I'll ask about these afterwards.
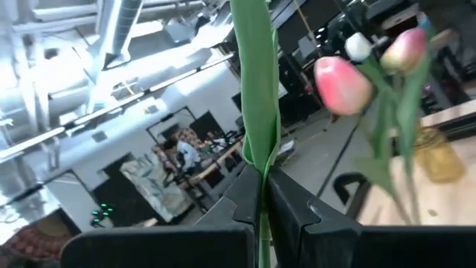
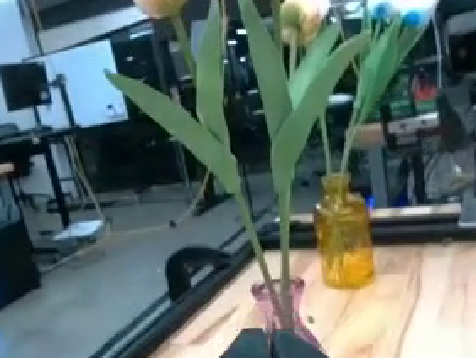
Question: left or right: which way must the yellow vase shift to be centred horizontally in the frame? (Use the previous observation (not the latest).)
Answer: left

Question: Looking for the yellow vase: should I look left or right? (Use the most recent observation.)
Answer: right

